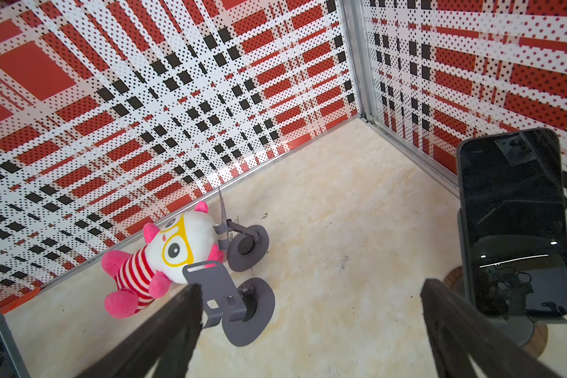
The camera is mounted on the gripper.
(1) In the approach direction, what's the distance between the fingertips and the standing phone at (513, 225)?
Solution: 8.5 centimeters
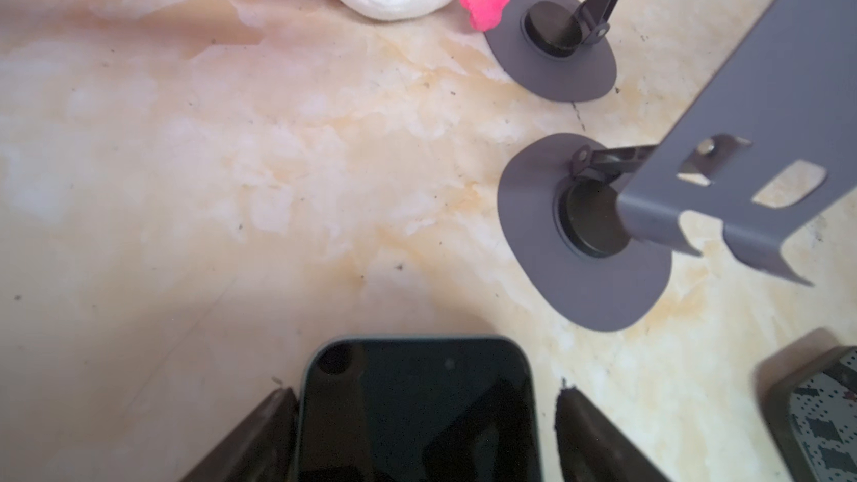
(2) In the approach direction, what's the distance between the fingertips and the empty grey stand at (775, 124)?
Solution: 2.0 centimeters
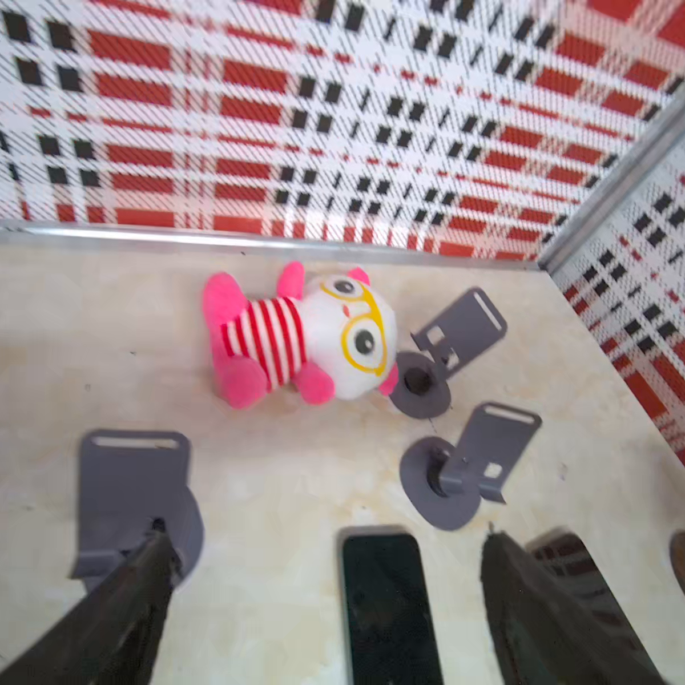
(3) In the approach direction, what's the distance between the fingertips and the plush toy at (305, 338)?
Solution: 25.1 centimeters
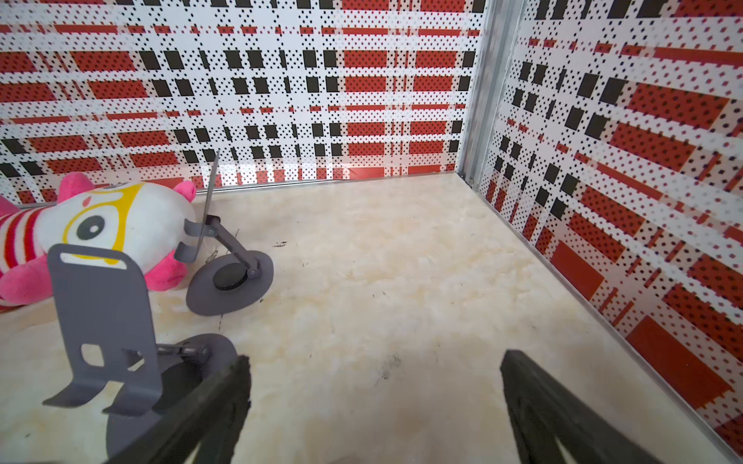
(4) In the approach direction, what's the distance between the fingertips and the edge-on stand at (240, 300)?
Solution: 13.7 centimeters
